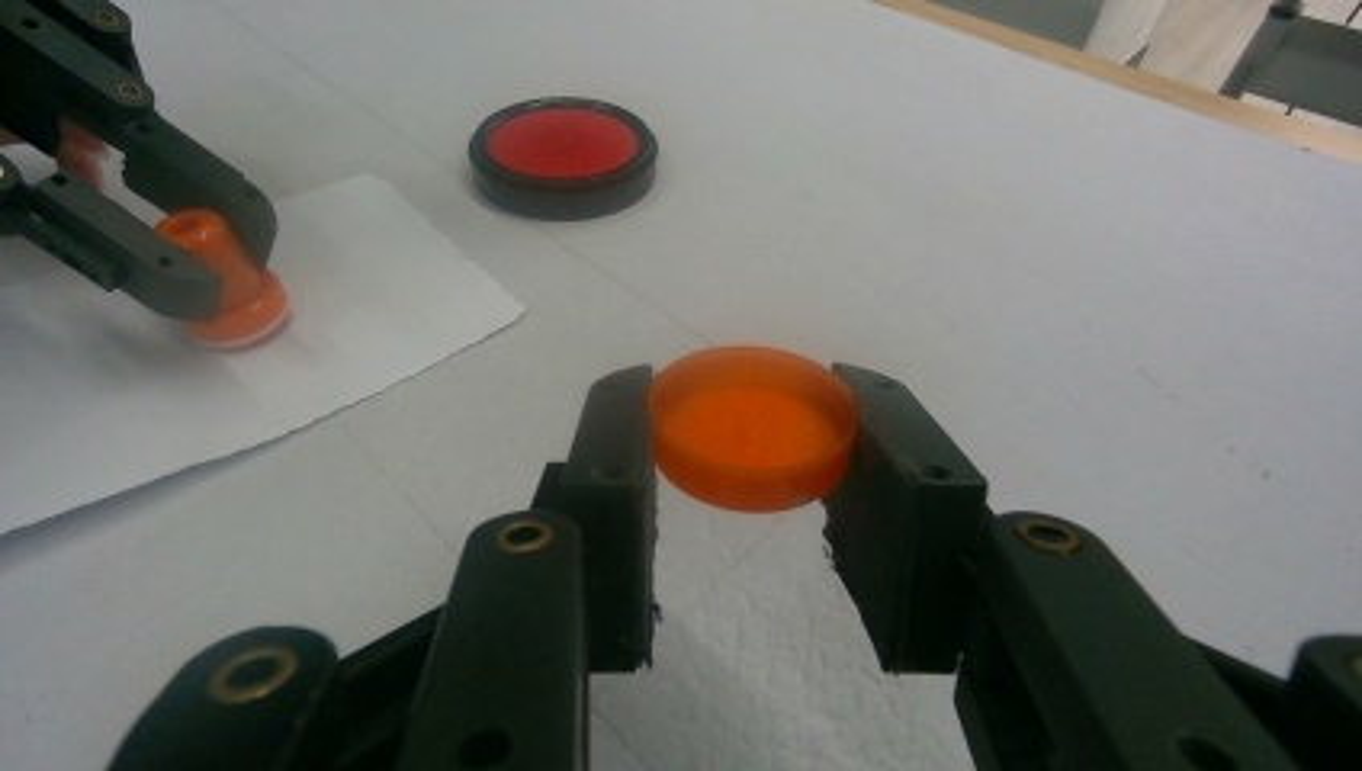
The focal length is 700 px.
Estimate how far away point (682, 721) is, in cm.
13.1
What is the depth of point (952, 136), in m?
0.302
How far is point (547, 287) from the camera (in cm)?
21.7
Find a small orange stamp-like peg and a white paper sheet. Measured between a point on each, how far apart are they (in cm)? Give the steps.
Small orange stamp-like peg: at (248, 322), depth ≈ 18.8 cm
White paper sheet: at (130, 406), depth ≈ 17.5 cm
Offset in the image plane ≈ 3.2 cm
Depth offset = 18.8 - 17.5 = 1.3 cm
Distance = sqrt(offset in the image plane^2 + depth offset^2) = sqrt(3.2^2 + 1.3^2) = 3.5 cm
